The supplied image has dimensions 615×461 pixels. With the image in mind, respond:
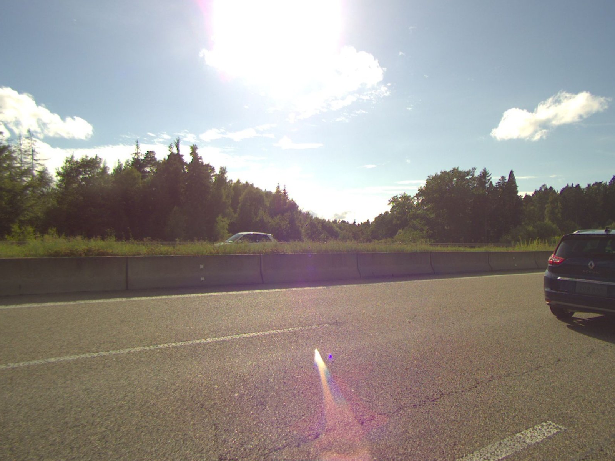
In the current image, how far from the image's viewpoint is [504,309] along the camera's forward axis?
5458 mm

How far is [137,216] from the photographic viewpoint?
64.1 metres

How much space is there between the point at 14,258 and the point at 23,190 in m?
60.2

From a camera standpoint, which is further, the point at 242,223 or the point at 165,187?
the point at 242,223

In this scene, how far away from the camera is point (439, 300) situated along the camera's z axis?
819 cm

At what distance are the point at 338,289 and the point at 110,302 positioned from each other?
5.16 m

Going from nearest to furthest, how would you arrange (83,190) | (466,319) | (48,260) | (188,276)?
(466,319) < (48,260) < (188,276) < (83,190)

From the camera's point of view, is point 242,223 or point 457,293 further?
point 242,223

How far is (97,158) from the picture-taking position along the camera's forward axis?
59.6 metres

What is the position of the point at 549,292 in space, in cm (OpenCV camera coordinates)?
(326, 80, 509)

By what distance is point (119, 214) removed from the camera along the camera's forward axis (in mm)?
61320

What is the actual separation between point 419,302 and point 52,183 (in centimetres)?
7497

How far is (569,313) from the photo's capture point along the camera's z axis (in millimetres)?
4848

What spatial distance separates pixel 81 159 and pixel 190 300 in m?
59.9

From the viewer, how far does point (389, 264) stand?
1346cm

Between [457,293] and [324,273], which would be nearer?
[457,293]

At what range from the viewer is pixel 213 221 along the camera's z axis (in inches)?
2659

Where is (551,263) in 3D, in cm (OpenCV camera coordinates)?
(324, 42, 504)

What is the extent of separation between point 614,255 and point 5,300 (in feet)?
32.8

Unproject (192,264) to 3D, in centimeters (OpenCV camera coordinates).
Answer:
(-304, 86, 1000)

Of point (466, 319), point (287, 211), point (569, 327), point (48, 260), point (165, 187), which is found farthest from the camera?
point (287, 211)

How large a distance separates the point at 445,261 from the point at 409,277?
11.5 feet

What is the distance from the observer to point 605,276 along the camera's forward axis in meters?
4.72
